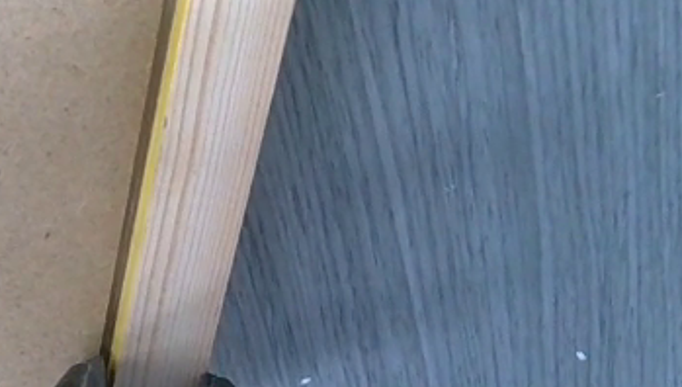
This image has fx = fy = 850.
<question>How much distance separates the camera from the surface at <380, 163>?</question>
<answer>156 mm.</answer>
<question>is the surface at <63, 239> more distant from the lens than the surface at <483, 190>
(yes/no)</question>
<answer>No.</answer>
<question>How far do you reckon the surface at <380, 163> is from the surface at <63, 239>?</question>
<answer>58 mm.</answer>
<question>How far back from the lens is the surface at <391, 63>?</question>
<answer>151 mm.</answer>
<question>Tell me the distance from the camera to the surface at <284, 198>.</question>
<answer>153 mm.</answer>
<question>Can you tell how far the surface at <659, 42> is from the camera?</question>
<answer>164 mm.</answer>
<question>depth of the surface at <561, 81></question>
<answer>161 mm.</answer>
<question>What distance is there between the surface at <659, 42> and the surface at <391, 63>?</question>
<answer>48 mm.</answer>
